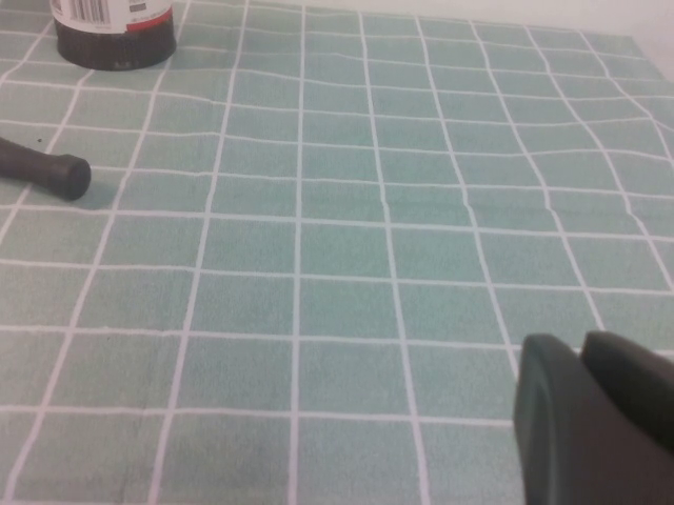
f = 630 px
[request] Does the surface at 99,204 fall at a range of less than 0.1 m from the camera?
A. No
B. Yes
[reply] A
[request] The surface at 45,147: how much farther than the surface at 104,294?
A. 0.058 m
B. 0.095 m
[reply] B
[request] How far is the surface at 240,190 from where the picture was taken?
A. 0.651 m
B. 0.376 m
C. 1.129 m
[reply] B
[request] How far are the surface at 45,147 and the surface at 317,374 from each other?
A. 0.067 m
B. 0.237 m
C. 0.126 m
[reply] B
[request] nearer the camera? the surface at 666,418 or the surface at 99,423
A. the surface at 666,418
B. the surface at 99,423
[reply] A
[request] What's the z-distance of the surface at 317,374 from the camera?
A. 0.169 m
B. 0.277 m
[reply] B
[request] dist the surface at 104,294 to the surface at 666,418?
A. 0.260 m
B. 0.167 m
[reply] A
